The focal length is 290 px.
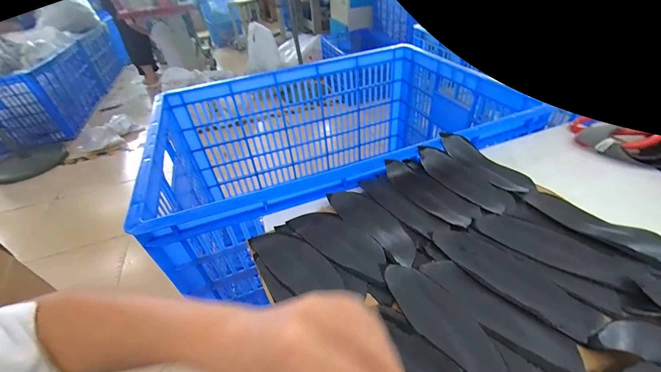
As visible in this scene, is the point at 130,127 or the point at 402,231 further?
the point at 130,127

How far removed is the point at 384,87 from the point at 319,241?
65.7cm

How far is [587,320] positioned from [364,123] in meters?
0.746

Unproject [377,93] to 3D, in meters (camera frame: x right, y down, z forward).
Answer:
(0.140, -0.275, 0.864)

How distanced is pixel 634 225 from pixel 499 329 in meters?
0.213

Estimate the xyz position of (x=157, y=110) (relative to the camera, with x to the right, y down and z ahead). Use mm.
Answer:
(-358, -156, 597)

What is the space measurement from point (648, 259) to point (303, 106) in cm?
70.8

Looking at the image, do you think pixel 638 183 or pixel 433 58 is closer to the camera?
pixel 638 183

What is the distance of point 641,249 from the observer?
0.279 m

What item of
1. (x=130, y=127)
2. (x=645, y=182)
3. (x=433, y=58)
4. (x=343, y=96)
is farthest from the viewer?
(x=130, y=127)

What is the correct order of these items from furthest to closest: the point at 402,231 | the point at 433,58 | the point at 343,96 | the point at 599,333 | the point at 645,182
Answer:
the point at 343,96 > the point at 433,58 > the point at 645,182 > the point at 402,231 > the point at 599,333

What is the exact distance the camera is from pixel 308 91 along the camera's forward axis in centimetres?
78.2

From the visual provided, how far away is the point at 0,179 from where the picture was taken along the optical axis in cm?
180.7

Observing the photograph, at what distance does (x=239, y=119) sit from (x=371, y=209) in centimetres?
53.1

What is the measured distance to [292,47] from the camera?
268.1 cm

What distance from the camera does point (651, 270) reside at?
0.867 feet

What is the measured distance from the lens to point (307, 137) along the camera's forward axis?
85.8 cm

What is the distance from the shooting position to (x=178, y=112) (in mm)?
687

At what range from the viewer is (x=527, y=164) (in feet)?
1.362

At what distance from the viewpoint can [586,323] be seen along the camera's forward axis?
23.3cm

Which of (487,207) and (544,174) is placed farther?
(544,174)

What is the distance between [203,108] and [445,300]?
2.209 ft

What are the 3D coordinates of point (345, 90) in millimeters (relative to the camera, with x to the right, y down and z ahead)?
(43, -269, 816)
